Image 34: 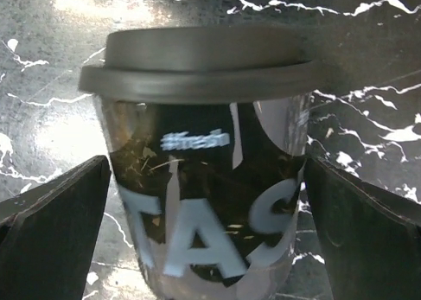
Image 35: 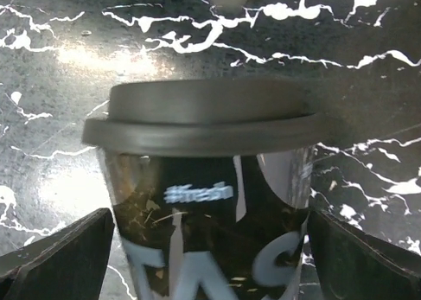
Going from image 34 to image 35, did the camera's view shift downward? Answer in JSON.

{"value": "no"}

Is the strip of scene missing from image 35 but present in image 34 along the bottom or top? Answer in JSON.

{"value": "bottom"}

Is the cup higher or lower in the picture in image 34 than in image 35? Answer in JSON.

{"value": "higher"}

